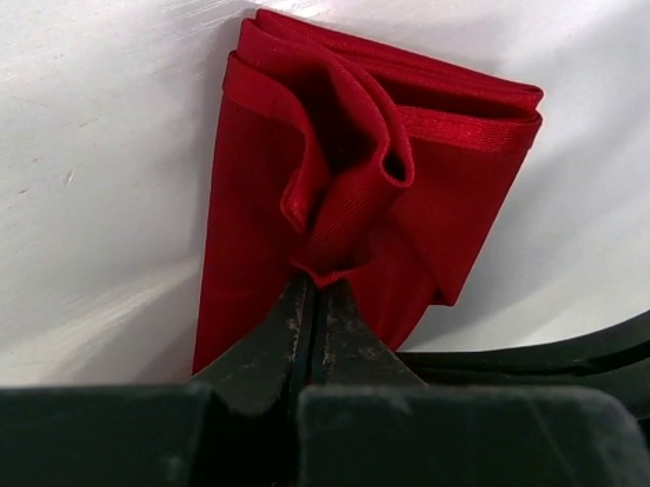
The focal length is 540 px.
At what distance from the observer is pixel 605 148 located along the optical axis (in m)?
0.22

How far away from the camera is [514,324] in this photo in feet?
0.86

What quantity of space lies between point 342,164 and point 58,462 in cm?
10.5

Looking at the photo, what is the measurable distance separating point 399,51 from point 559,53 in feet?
0.24

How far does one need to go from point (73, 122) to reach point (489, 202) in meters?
0.12

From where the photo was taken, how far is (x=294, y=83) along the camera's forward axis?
12.5 centimetres

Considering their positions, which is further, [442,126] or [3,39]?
[442,126]

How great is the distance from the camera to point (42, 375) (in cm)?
15.4

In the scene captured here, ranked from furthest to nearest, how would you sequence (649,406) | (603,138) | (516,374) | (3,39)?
(603,138) → (516,374) → (649,406) → (3,39)

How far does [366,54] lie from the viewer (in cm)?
13.7

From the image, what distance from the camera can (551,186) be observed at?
8.54 inches

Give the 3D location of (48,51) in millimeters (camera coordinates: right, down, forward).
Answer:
(-57, -40, 112)

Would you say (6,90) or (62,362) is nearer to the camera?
(6,90)

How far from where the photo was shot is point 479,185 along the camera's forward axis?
159 mm

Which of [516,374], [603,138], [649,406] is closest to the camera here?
[649,406]

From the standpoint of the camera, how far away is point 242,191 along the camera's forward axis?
0.450ft

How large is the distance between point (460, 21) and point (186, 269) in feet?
0.35

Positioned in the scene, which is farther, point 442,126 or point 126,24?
point 442,126

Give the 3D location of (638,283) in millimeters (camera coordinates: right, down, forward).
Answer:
(181, 23, 305)

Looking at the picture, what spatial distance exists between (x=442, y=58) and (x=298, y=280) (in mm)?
80

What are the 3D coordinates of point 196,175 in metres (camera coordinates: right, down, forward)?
(-0.034, -0.018, 0.143)

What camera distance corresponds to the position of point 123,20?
0.12 meters
